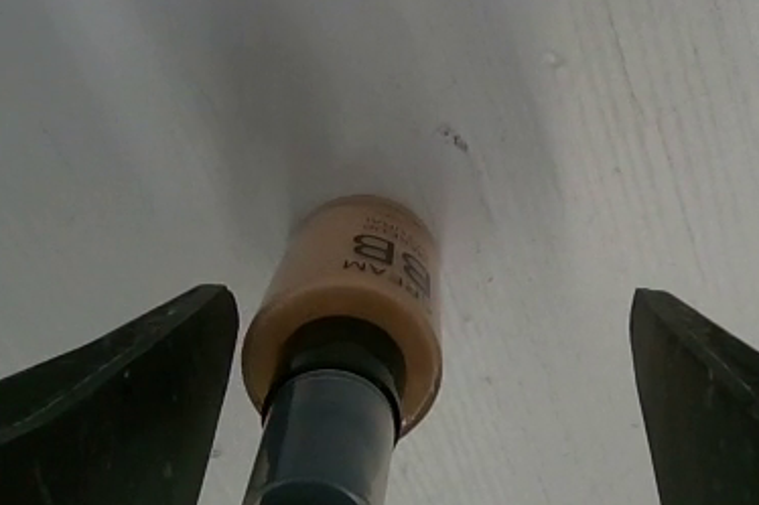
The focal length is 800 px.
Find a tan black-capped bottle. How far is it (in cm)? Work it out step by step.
Pixel: (343, 339)
Endpoints: (247, 391), (434, 395)
Size in the image = √((434 − 247)² + (395 − 391)²) = 187 px
Actual size ≈ 3.4 cm
Distance = focal length × actual size ÷ size in the image = 800 × 3.4 ÷ 187 = 14.5 cm
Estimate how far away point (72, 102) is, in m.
0.180
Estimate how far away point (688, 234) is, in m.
0.194
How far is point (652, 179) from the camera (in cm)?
18.9
